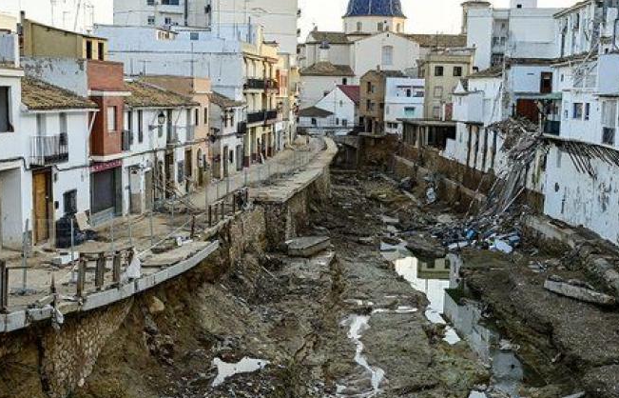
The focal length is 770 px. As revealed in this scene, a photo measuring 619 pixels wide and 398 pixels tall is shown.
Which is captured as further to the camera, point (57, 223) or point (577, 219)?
point (577, 219)

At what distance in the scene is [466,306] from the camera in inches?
1387

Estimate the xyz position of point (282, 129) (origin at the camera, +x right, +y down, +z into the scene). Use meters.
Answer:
(-2.59, -6.70, 74.62)

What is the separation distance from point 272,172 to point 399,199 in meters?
15.9

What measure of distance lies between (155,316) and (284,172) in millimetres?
30637

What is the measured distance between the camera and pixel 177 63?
55076 millimetres

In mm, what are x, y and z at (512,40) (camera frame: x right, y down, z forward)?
(19689, -15319, 74243)

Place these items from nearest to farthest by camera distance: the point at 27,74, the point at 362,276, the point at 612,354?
the point at 612,354 < the point at 27,74 < the point at 362,276

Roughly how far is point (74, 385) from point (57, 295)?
2369mm

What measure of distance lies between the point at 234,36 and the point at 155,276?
44.8m

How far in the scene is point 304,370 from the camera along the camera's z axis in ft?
82.9

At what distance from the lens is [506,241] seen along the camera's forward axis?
145ft

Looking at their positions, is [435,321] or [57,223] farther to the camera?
[435,321]

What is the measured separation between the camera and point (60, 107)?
27.6m

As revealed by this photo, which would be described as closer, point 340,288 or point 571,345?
point 571,345

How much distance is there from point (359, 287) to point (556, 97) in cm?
1884

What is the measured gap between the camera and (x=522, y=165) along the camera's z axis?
165 feet

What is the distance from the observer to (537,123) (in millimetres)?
53441

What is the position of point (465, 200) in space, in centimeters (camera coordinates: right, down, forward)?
(1189, 11, 5854)

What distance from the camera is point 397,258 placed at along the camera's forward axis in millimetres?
44820

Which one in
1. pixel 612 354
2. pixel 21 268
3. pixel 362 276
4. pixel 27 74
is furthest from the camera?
pixel 362 276

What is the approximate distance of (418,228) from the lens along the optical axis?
52726 millimetres

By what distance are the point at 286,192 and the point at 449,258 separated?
33.7ft
